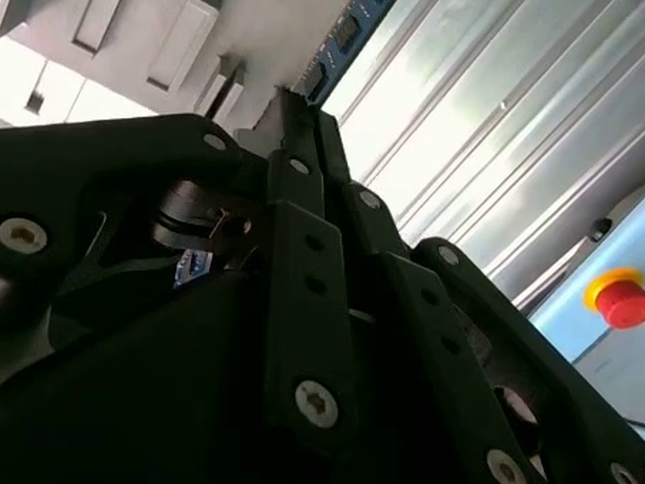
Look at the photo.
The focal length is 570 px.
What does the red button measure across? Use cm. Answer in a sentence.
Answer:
That'd be about 3.0 centimeters.
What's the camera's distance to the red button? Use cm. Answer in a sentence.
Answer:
I'd say 32.5 centimeters.
